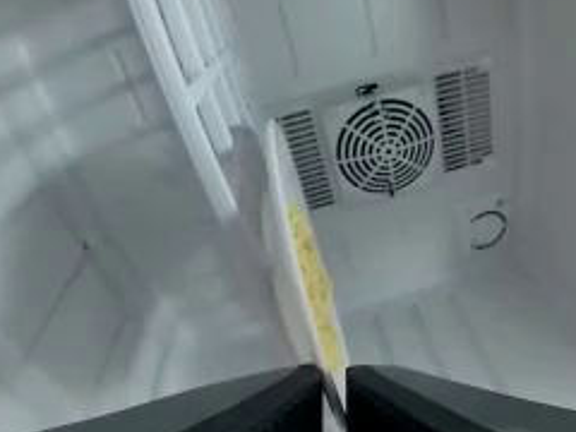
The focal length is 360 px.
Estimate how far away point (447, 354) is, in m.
0.30
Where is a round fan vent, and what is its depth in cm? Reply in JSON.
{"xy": [382, 147], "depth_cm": 27.8}
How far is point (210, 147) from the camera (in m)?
0.10
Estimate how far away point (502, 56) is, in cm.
26.4
